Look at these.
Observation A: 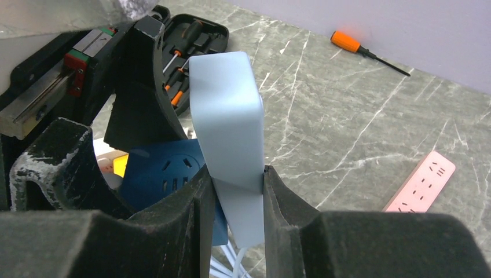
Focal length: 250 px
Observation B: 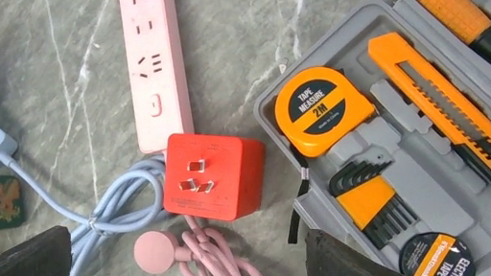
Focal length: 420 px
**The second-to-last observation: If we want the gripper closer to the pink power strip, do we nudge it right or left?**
Right.

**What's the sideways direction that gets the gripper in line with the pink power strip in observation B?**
Left.

